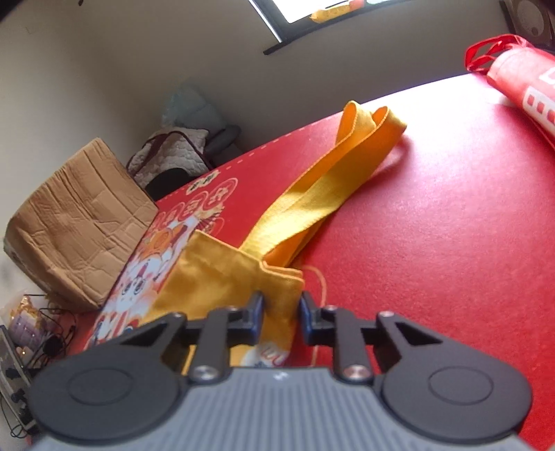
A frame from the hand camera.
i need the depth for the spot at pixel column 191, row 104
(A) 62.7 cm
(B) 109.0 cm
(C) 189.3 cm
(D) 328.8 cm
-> B
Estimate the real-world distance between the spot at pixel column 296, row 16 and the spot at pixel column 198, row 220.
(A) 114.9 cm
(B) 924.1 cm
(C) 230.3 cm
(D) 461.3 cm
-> A
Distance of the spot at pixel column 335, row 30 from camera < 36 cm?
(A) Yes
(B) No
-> B
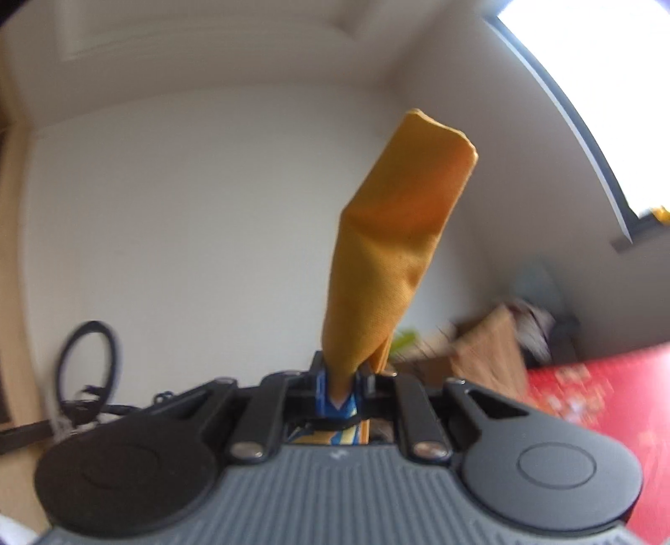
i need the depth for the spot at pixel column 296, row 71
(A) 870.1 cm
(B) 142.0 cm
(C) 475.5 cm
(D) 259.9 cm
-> B
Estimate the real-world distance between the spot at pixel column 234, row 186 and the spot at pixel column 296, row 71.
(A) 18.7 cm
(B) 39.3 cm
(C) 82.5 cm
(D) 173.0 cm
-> C
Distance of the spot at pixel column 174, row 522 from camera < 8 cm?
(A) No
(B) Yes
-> B
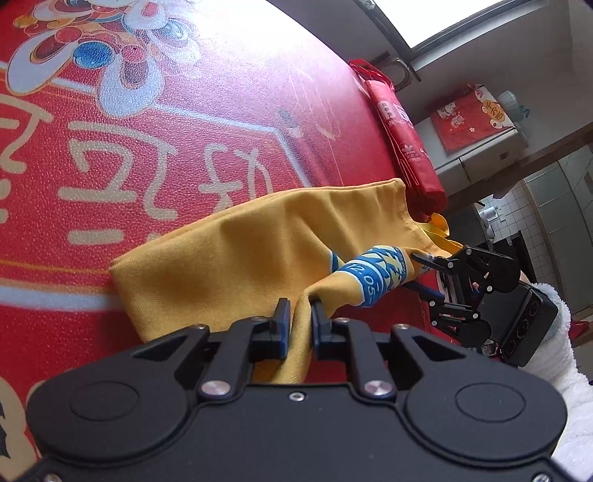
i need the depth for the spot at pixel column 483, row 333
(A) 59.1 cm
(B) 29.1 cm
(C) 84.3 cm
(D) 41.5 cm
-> B
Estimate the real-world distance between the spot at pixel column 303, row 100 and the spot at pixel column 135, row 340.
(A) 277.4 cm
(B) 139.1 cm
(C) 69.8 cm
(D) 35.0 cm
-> D
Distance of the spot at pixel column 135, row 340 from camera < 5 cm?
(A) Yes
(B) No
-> B
